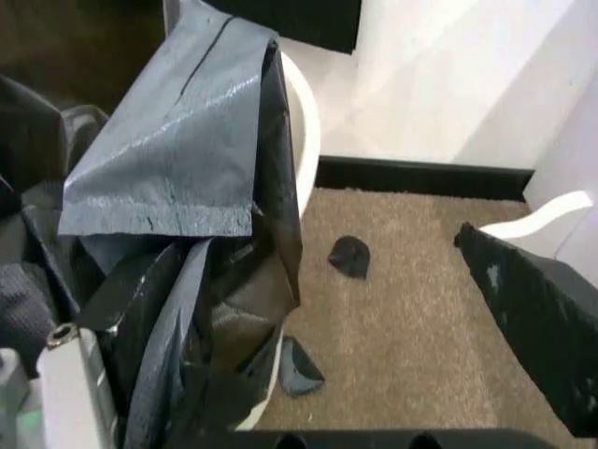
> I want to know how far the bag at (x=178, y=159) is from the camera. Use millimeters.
92 mm.
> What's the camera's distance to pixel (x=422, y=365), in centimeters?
40.4 cm.
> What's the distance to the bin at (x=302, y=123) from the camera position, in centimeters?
21.3 cm.
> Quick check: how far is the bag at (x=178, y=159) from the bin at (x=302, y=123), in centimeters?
13.3 cm.
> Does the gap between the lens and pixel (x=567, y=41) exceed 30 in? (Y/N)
N.
